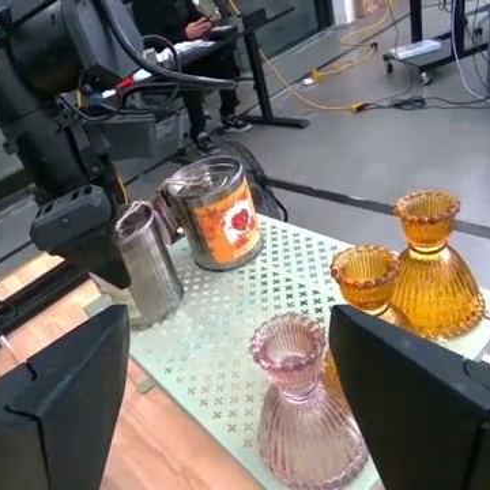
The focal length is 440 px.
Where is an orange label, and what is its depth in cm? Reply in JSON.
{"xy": [215, 210], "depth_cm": 40.4}
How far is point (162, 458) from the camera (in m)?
0.447
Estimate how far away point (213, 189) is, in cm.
40.2
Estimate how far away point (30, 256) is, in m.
2.839
